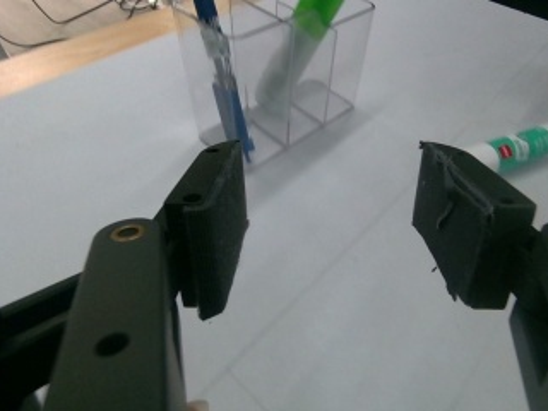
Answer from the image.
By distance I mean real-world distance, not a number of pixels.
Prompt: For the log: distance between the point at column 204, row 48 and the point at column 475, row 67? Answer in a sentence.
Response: A string stretched from the point at column 204, row 48 to the point at column 475, row 67 would measure 29.7 centimetres.

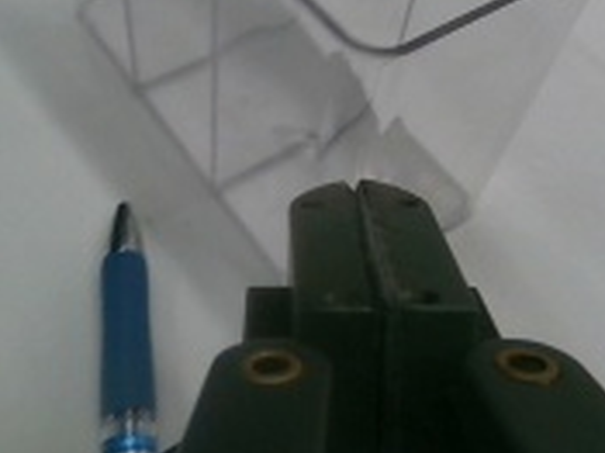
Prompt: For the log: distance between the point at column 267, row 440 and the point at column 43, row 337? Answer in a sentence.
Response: A string stretched from the point at column 267, row 440 to the point at column 43, row 337 would measure 12.6 centimetres.

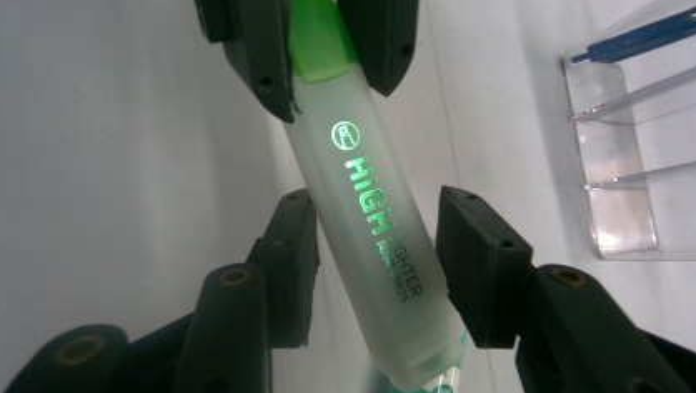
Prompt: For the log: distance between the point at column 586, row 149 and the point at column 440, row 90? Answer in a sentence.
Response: A string stretched from the point at column 586, row 149 to the point at column 440, row 90 would measure 10.2 centimetres.

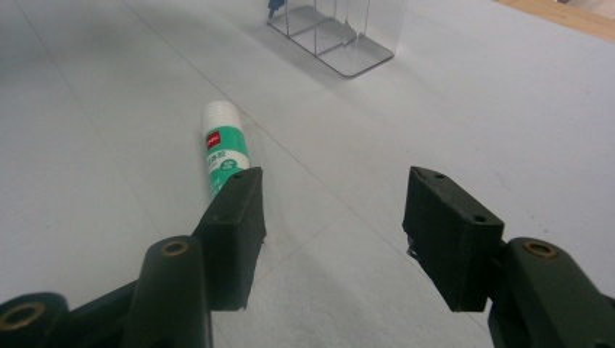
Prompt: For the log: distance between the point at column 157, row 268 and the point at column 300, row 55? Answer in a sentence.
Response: A string stretched from the point at column 157, row 268 to the point at column 300, row 55 would measure 25.2 centimetres.

